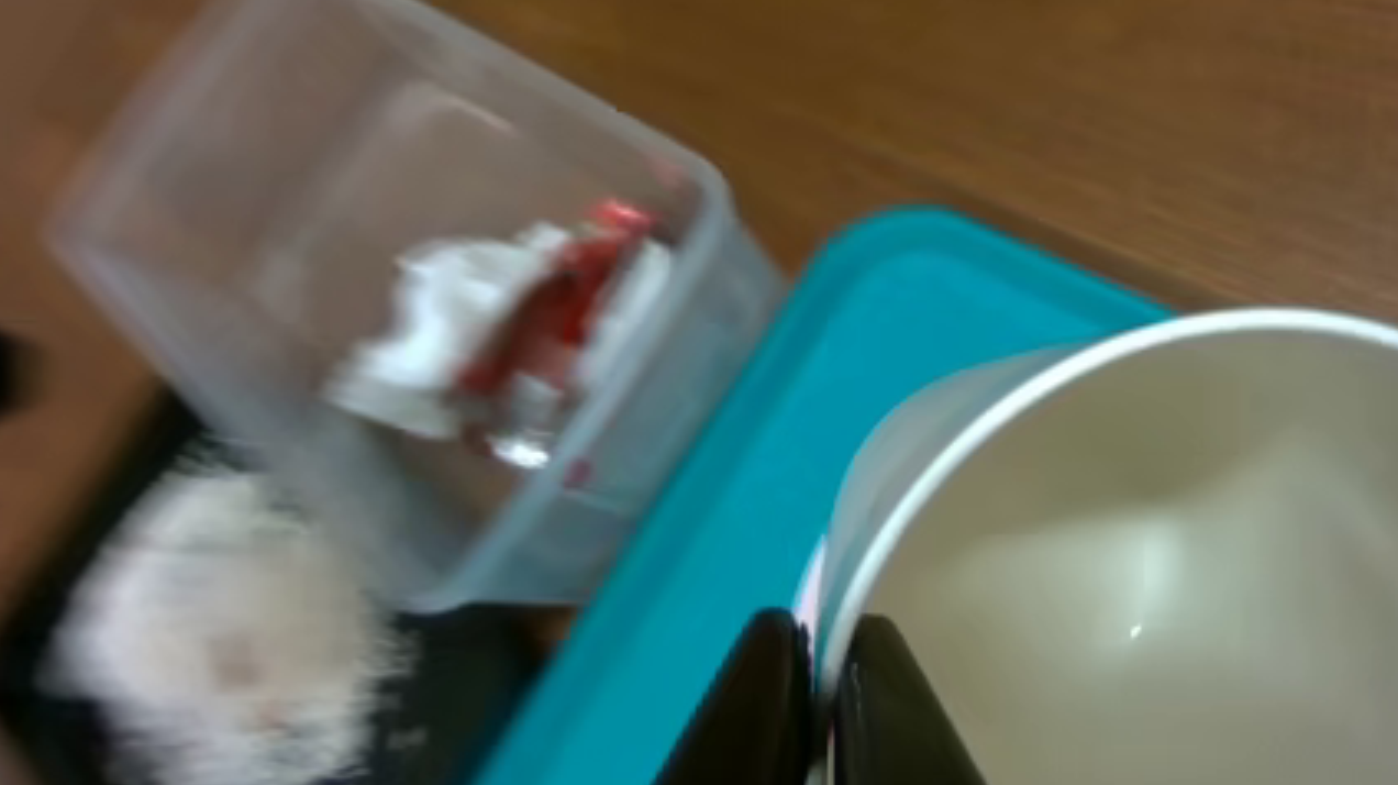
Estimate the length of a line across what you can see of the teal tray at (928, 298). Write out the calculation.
Physical size ≈ 28.5 cm
Opposite edges: (492, 758), (1028, 249)
Size in the image = √((1028 − 492)² + (758 − 249)²) = 739 px
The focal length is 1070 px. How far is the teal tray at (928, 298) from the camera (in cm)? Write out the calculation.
Distance = focal length × physical size / size in the image = 1070 × 28.5 / 739 = 41.3 cm
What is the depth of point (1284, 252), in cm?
38.9
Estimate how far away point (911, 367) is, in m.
0.423
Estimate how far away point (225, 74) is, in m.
0.518
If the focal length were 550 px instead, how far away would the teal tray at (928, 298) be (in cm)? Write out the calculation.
Distance = focal length × physical size / size in the image = 550 × 28.5 / 739 = 21.2 cm
